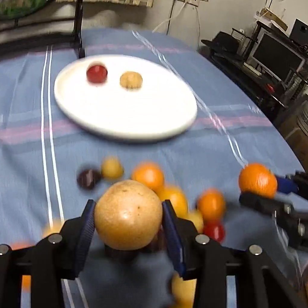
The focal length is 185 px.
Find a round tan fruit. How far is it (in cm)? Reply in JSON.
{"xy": [128, 214], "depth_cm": 9.9}
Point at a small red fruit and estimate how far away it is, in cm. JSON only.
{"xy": [97, 74], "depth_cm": 31.8}
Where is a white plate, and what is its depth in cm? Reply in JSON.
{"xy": [128, 116], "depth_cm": 30.1}
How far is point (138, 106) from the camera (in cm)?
32.1
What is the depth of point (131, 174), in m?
0.239
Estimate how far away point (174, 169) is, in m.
0.252
